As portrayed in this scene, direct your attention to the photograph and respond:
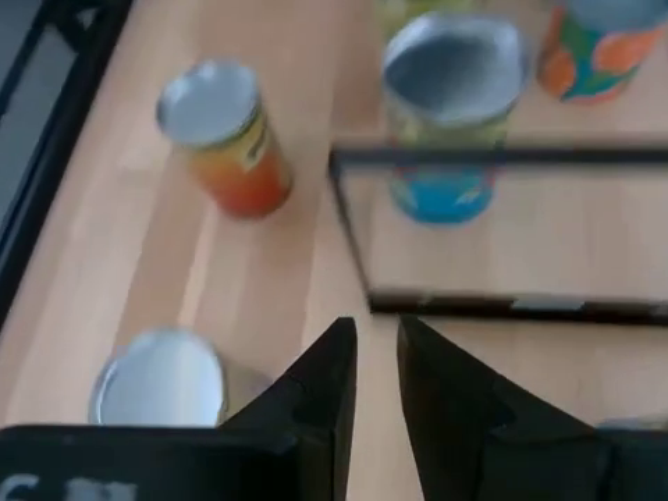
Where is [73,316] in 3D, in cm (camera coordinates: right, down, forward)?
(-20.0, 5.1, 34.2)

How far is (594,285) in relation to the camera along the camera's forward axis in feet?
0.825

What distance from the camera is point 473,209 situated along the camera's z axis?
26.8 cm

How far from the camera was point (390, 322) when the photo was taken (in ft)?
1.003

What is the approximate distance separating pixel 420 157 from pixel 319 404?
100 mm

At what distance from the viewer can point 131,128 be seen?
416 mm

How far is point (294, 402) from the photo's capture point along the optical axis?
64mm

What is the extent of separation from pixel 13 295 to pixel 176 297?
0.465ft

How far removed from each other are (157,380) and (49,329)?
0.601ft

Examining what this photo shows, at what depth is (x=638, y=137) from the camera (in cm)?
28.7

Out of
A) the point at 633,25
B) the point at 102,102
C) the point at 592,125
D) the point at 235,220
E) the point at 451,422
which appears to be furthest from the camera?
the point at 102,102

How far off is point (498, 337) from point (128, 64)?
0.431m

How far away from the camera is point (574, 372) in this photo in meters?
0.276

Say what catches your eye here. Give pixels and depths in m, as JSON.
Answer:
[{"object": "upright panel", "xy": [510, 299], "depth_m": 0.258}]

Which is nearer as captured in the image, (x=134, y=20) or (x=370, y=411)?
(x=370, y=411)

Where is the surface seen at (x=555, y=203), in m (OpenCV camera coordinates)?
(0.136, -0.029, 0.275)

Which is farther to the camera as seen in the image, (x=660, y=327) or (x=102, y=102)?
(x=102, y=102)

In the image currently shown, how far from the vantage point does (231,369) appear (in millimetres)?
307
